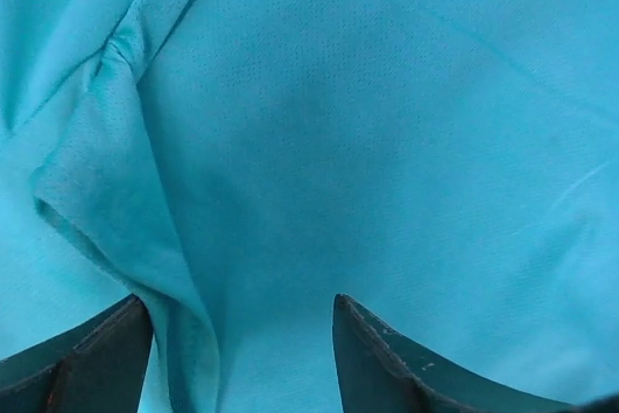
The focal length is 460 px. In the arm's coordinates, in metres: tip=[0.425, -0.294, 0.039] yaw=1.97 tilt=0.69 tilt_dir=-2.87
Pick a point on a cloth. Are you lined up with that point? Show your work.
Cloth: at (251, 144)
Going straight down, the gripper lands at: (239, 286)
Error right in the picture ≈ 0.004 m
Error up in the picture ≈ 0.051 m
Picture right, in the arm's axes = (cos(yaw), sin(yaw)) = (cos(1.97), sin(1.97)) = (-0.389, 0.921)
Picture up, in the arm's axes = (-sin(yaw), cos(yaw)) = (-0.921, -0.389)
Move = error right * picture right + error up * picture up = 0.004 * (-0.389, 0.921) + 0.051 * (-0.921, -0.389) = (-0.049, -0.016) m
New position = tip + move = (0.425, -0.294) + (-0.049, -0.016) = (0.376, -0.310) m
Length of the move = sqrt((-0.049)^2 + (-0.016)^2) = 0.052 m
Lined up (within 0.02 m)? 0.052 >= 0.02, so no
